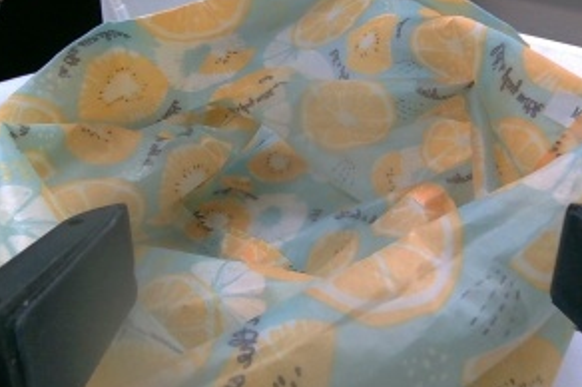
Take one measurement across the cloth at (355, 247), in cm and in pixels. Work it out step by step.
Actual size ≈ 26.2 cm
Endpoints: (12, 96), (566, 341)
Size in pixels = √((566 − 12)² + (341 − 96)²) = 606 px
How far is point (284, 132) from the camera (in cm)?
26.3
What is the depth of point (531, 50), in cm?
16.6
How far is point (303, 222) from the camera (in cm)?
25.9
